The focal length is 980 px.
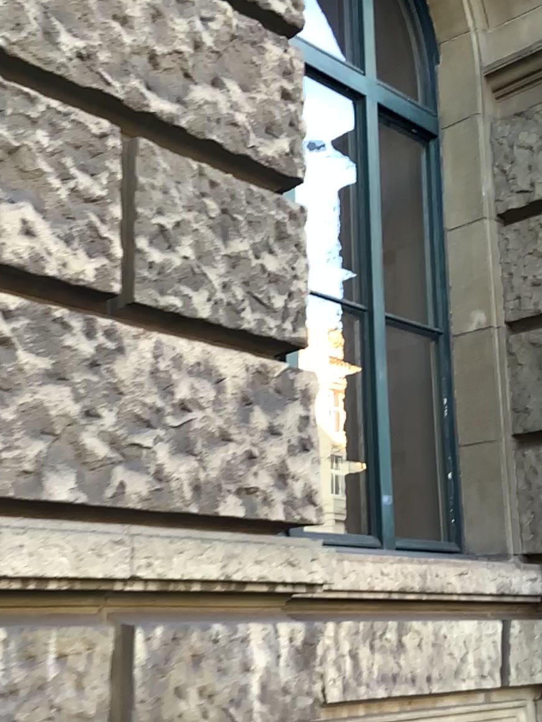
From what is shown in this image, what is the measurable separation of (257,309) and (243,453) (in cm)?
41

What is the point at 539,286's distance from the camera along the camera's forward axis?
4.34 metres

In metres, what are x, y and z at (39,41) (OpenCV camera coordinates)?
(-0.55, -0.76, 2.34)

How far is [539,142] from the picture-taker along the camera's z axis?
14.7 feet

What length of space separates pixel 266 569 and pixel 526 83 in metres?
2.94

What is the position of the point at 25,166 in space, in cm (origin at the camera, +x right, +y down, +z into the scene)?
(-56, -44, 224)

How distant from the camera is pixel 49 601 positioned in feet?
7.06

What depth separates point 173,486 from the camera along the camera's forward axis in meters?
2.38

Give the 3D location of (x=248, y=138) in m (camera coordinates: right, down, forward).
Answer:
(-0.07, -0.63, 2.83)

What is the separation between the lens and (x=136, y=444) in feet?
7.63

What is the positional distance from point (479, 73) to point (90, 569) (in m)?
3.34

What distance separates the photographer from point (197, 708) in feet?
7.58

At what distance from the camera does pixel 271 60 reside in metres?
2.96

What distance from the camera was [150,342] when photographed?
243 cm

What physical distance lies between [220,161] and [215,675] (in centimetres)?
137

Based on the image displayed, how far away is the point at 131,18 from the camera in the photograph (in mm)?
2578
